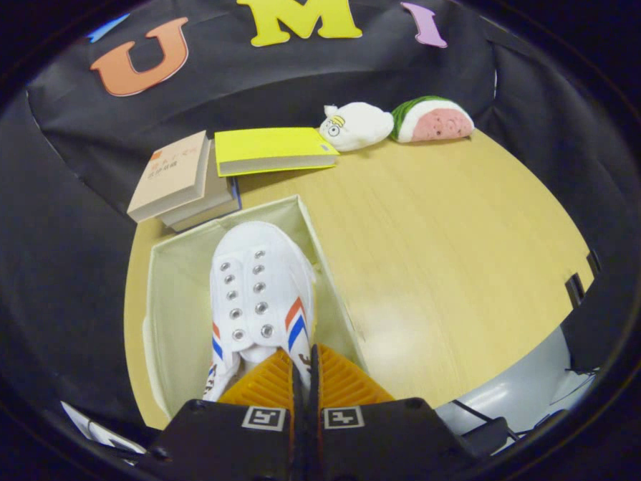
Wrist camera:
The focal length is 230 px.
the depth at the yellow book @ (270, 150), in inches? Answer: Approximately 17 inches
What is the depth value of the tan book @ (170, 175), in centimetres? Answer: Approximately 37 centimetres
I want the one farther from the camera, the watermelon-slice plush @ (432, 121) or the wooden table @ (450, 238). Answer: The watermelon-slice plush
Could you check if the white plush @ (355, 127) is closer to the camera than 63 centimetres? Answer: Yes
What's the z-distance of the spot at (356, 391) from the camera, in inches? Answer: Approximately 3 inches
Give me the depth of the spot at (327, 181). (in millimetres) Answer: Approximately 487 millimetres
